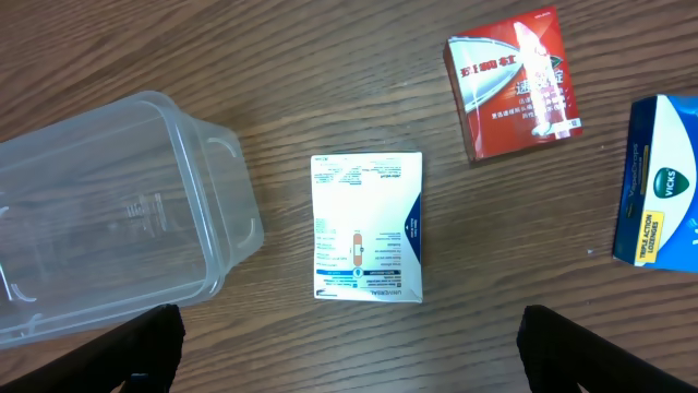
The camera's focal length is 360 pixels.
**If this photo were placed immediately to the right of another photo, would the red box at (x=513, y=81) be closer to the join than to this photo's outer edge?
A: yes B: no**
B

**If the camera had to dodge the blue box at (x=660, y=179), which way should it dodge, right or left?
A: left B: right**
A

